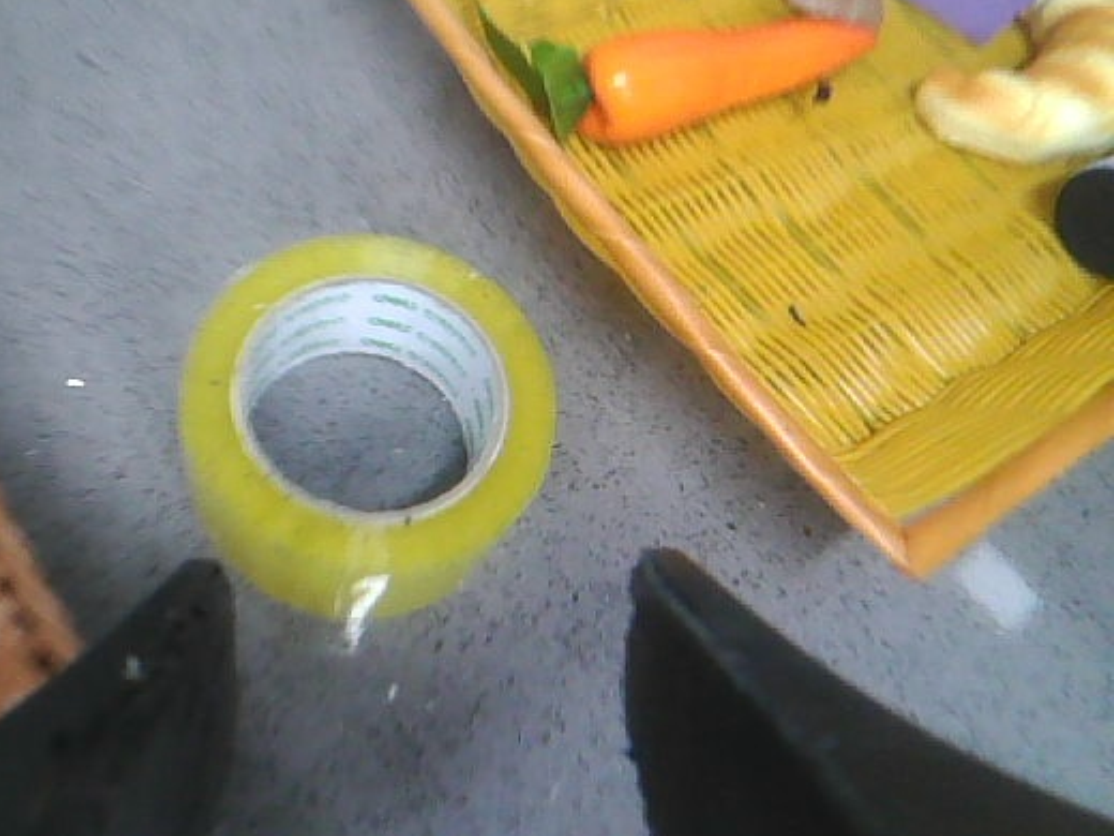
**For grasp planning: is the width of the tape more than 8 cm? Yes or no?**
Yes.

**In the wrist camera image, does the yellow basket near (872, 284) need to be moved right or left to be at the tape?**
left

